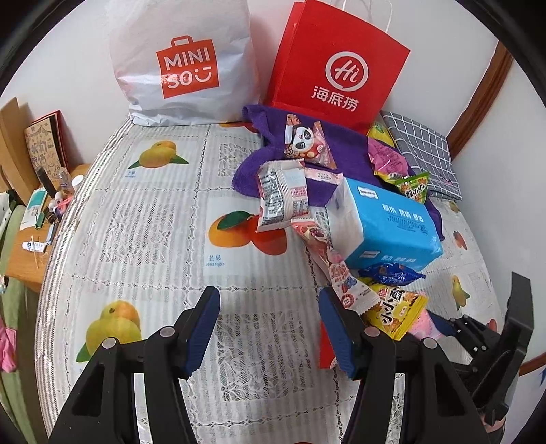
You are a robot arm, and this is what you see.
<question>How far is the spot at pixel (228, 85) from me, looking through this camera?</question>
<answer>Approx. 25.9 cm</answer>
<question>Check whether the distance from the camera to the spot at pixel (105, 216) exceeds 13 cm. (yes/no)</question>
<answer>Yes</answer>
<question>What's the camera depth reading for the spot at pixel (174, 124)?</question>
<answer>Approx. 30.5 cm</answer>
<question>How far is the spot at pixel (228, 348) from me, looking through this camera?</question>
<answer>Approx. 15.2 cm</answer>
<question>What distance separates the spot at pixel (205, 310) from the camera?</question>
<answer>Approx. 9.3 cm</answer>
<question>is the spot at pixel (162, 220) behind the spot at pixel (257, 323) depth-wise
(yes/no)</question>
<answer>Yes</answer>
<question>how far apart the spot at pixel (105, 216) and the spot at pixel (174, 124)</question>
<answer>Approx. 21.3 cm</answer>
